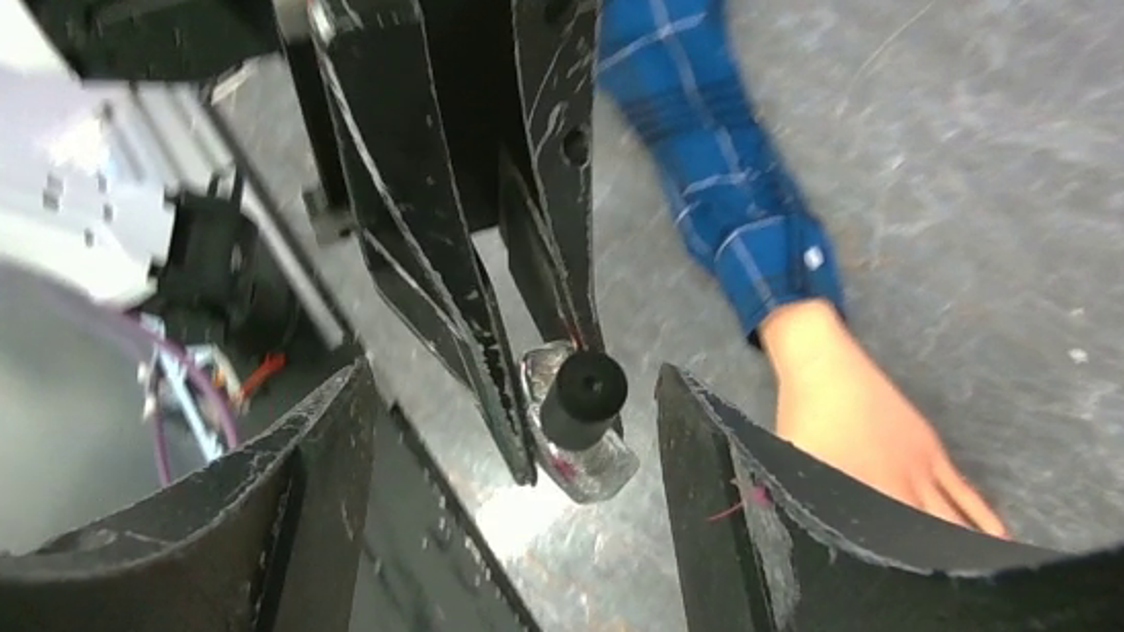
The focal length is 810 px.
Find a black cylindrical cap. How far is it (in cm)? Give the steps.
Position in the image: (587, 392)
Endpoints: (553, 386), (613, 416)
Apparent span = √((613 − 553)² + (416 − 386)²) = 67 px
Physical span ≈ 1.4 cm
Depth = focal length × physical span ÷ apparent span = 810 × 1.4 ÷ 67 = 16.9 cm
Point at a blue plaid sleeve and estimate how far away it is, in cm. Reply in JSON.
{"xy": [669, 70], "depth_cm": 56.0}
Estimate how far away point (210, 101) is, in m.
0.725
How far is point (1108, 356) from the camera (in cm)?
46.4
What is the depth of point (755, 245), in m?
0.486
